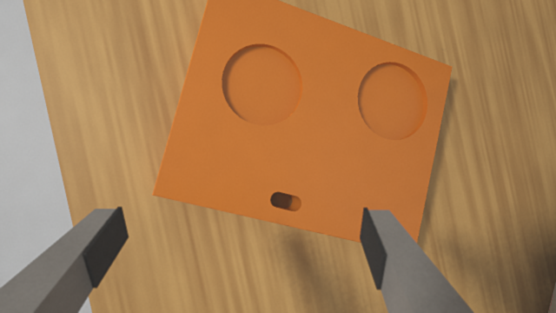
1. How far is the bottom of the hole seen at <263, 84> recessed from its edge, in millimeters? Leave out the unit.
4
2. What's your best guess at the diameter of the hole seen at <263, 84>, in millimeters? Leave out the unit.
42
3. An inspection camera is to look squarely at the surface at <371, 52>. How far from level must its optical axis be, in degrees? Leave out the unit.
90
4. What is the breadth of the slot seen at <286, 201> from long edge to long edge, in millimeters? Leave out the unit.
8
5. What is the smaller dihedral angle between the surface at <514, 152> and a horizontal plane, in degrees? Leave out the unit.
0
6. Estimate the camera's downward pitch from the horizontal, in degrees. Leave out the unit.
76
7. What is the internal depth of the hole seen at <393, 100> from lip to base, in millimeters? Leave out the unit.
4
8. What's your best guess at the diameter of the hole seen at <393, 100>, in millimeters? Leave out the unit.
44
